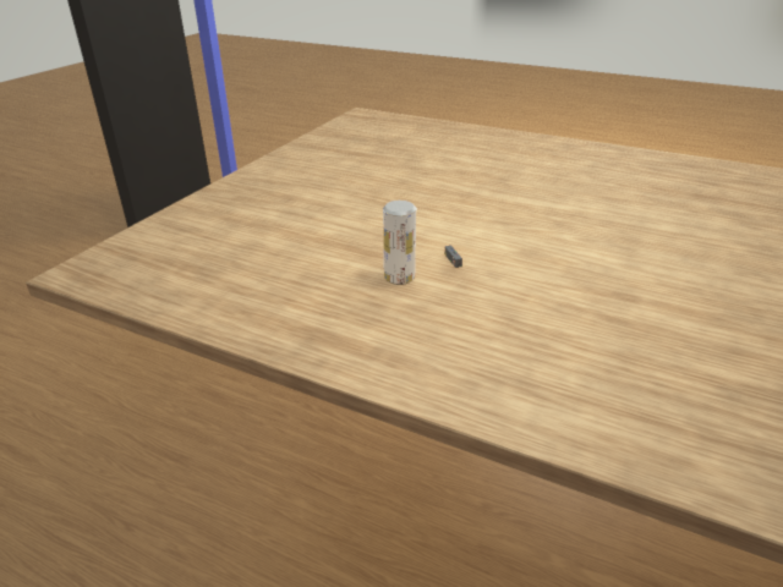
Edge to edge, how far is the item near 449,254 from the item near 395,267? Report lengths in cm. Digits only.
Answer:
7.6
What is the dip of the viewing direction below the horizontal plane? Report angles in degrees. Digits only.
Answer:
33
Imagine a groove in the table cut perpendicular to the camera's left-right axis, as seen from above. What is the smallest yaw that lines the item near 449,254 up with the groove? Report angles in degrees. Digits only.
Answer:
18
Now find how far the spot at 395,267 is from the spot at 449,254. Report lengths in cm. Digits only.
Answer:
12.9
